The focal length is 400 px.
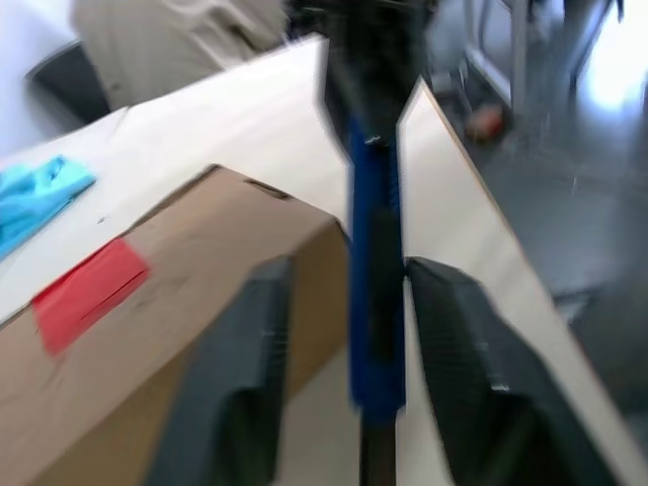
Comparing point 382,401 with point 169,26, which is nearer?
point 382,401

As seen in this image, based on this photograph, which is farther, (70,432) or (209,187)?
(209,187)

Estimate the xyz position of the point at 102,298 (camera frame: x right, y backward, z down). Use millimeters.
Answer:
(-92, -166, 23)

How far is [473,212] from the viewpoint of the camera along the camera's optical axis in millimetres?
254

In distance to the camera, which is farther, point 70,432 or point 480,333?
point 70,432

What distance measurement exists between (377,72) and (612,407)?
0.150 metres

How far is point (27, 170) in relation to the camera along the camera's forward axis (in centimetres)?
46.7

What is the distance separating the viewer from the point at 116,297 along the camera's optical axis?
0.538 ft

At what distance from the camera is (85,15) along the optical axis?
35.77 inches

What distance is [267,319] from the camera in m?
0.071

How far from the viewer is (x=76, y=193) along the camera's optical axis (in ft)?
1.618

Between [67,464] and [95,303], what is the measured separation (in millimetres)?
67

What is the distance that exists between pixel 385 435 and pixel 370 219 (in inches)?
2.17

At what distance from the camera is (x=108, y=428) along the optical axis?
0.120 metres

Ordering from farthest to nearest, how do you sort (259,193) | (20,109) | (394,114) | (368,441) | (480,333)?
(20,109) > (259,193) > (394,114) > (368,441) > (480,333)

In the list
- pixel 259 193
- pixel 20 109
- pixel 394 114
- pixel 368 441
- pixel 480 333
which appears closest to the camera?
pixel 480 333

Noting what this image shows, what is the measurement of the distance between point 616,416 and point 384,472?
10.8 centimetres

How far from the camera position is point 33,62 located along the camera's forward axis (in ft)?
2.744

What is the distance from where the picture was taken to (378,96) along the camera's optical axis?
0.437 ft

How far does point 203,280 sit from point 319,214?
2.02 inches

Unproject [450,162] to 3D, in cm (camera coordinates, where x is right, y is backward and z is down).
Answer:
(9.5, -30.2, -6.2)

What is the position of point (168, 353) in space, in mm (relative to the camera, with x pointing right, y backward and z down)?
(-50, -129, 36)
